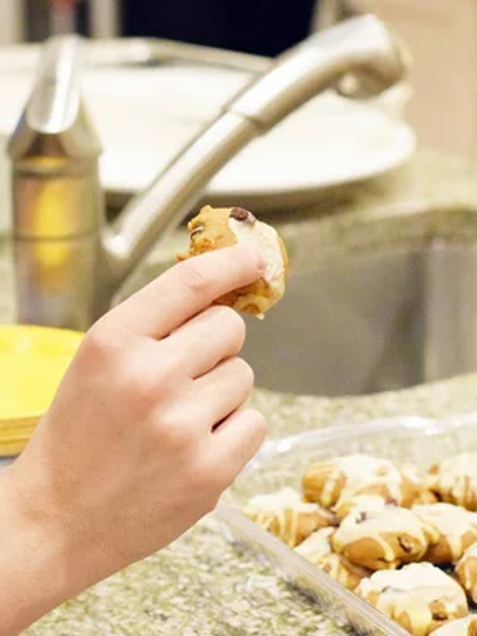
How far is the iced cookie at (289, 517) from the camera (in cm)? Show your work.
Edges: (244, 508), (334, 521)
Real size ≈ 4.9 cm
Size in pixels = sqrt((334 - 244)^2 + (521 - 508)^2) = 91 px
Focal length ≈ 1980 px
Depth = focal length * real size / size in pixels = 1980 * 4.9 / 91 = 106.6 cm
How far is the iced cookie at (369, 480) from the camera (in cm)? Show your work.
Edges: (300, 484), (420, 479)
Real size ≈ 6.6 cm
Size in pixels = sqrt((420 - 300)^2 + (484 - 479)^2) = 120 px
Depth = focal length * real size / size in pixels = 1980 * 6.6 / 120 = 108.9 cm
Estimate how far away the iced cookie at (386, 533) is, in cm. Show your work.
Edges: (331, 546), (429, 536)
Real size ≈ 5.0 cm
Size in pixels = sqrt((429 - 331)^2 + (546 - 536)^2) = 99 px
Depth = focal length * real size / size in pixels = 1980 * 5.0 / 99 = 100.0 cm
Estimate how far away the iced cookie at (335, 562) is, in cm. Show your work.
Edges: (311, 534), (356, 587)
Real size ≈ 3.6 cm
Size in pixels = sqrt((356 - 311)^2 + (587 - 534)^2) = 70 px
Depth = focal length * real size / size in pixels = 1980 * 3.6 / 70 = 101.8 cm
